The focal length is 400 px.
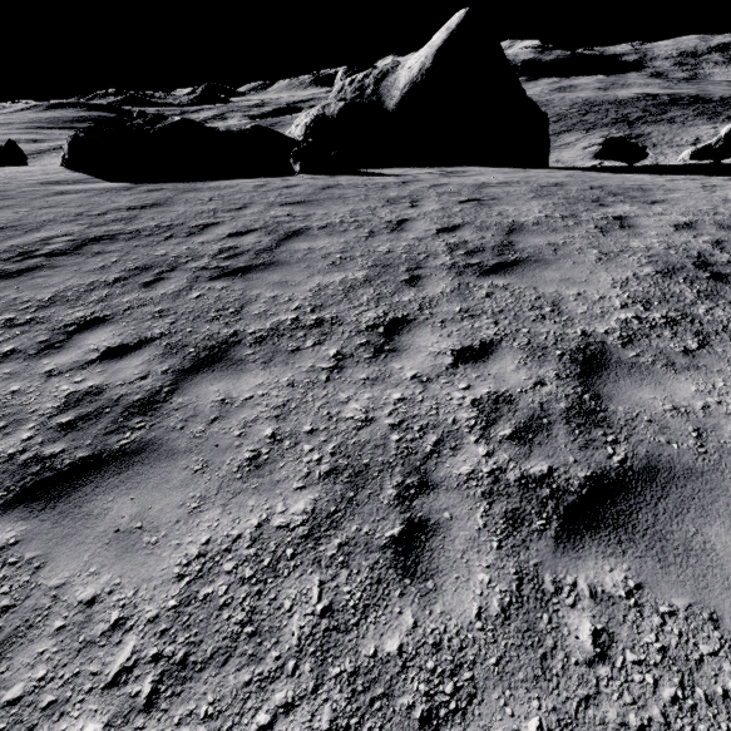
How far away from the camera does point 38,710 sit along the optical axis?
2031mm

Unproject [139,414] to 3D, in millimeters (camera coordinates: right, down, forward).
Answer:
(-2182, 476, 3855)

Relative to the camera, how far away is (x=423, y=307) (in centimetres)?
524

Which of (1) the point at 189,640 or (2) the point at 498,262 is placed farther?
(2) the point at 498,262

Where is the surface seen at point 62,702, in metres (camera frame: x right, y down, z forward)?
(-1.58, 1.76, 2.05)

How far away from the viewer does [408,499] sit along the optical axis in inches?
115

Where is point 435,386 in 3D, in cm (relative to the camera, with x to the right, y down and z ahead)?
(69, 21, 392)

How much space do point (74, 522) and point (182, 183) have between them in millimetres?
13351

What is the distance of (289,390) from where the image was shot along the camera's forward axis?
401cm

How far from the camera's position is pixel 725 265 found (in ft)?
19.1

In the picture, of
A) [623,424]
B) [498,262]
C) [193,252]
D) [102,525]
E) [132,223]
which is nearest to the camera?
[102,525]

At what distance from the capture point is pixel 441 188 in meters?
10.7

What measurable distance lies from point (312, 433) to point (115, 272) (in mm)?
5445

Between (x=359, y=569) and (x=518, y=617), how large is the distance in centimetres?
95

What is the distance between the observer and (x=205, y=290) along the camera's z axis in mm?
6034

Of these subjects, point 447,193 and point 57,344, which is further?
point 447,193

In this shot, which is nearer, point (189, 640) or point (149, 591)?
point (189, 640)

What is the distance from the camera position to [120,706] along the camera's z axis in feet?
6.64

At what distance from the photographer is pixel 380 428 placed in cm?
351

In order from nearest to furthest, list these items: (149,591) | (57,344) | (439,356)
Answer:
(149,591) < (439,356) < (57,344)

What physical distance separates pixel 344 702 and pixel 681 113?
70.6 m

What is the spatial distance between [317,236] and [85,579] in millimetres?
6491

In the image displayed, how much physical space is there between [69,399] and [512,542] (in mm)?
4346
